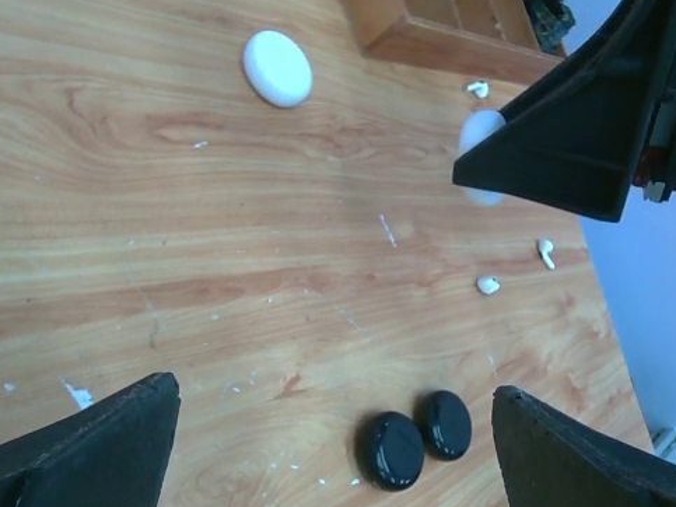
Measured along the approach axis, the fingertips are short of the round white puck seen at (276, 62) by 26.9 centimetres.
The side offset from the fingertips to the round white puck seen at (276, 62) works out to 4.2 centimetres to the left.
